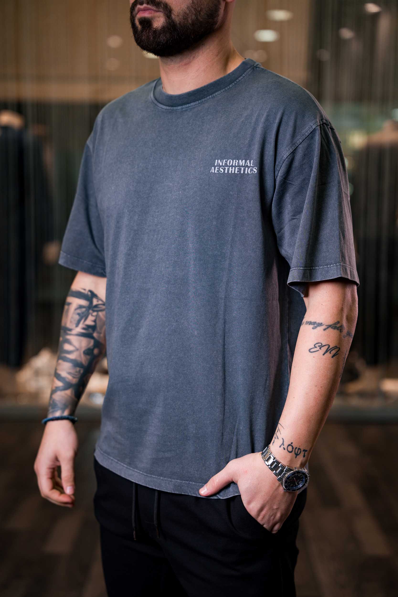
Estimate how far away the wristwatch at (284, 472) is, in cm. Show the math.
Opposite edges: (261, 454), (307, 483)
True span ≈ 8.4 cm
Span in pixels = √((307 − 261)² + (483 − 454)²) = 54 px
Focal length ≈ 1080 px
Distance = focal length × true span ÷ span in pixels = 1080 × 8.4 ÷ 54 = 168.0 cm
